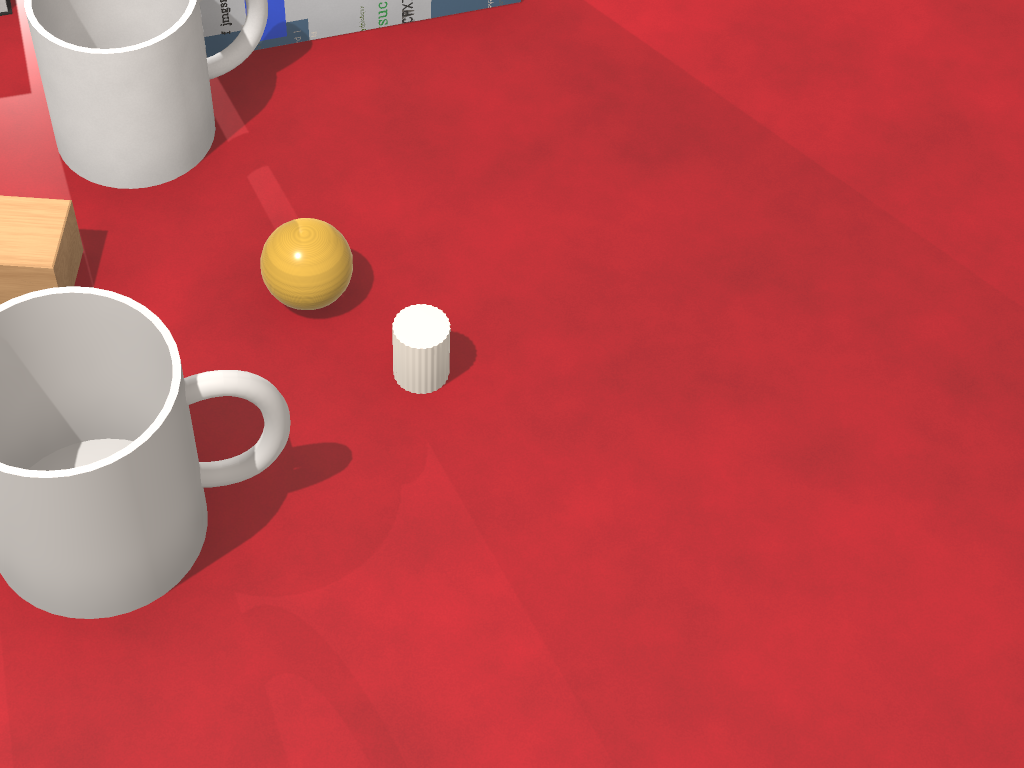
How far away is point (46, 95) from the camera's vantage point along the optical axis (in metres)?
0.78

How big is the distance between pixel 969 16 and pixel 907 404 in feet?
0.85

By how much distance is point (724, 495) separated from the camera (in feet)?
2.35

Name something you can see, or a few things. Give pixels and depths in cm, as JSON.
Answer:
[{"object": "mug", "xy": [88, 411], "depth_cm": 69.7}, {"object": "cap", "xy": [421, 348], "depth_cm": 71.4}]

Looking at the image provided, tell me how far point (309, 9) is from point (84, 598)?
13.10 inches

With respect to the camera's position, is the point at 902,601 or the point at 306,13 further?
the point at 306,13

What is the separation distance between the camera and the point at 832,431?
73.7 cm

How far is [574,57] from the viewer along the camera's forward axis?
0.87 m

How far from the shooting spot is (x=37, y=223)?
29.21 inches

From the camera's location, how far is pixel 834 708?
2.164 feet

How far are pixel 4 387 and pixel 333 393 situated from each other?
0.14 m

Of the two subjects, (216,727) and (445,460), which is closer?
(216,727)

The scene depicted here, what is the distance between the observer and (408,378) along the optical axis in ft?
2.40

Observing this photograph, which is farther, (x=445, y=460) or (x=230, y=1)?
(x=230, y=1)

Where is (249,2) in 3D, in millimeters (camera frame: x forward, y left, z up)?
(804, 121, 176)

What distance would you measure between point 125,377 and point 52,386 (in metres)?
0.03

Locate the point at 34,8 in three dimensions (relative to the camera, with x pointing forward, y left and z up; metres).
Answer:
(0.761, 0.208, 0.164)

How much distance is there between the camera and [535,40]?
87.3 cm
